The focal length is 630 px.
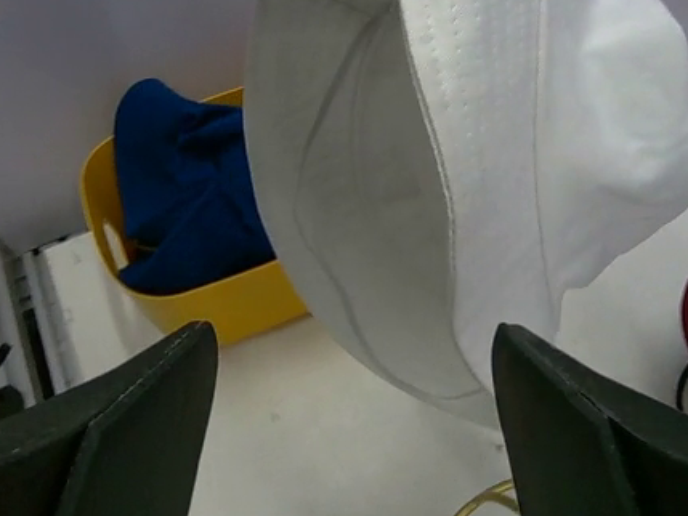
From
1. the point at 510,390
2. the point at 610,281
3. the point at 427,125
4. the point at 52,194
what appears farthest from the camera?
the point at 52,194

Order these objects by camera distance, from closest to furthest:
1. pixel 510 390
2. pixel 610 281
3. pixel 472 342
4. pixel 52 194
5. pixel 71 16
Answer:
pixel 510 390 → pixel 472 342 → pixel 71 16 → pixel 610 281 → pixel 52 194

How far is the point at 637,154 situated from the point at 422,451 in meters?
0.368

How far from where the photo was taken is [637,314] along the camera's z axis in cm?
57.7

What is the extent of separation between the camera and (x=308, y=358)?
572 mm

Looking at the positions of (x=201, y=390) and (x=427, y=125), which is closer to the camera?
(x=201, y=390)

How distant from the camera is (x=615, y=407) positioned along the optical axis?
8.8 cm

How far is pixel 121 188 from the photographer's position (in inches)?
22.62

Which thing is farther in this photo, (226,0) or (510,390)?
(226,0)

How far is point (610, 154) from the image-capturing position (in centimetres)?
19.9

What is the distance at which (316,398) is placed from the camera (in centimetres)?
54.8

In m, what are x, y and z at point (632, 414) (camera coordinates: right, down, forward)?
(0.040, 0.021, 0.086)

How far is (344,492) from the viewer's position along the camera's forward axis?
50.1 centimetres

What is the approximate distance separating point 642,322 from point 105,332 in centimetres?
49.9

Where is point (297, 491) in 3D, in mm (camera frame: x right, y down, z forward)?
(-37, 185, 504)

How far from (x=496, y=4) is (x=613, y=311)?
479 mm

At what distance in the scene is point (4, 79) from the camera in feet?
1.822

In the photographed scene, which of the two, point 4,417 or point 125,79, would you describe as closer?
point 4,417

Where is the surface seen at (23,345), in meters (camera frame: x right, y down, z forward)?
(-0.302, 0.082, 0.597)

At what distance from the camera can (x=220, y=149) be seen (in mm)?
547

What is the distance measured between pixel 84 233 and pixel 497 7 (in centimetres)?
63.3

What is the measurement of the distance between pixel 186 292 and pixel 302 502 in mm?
188

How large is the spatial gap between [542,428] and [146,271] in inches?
16.43
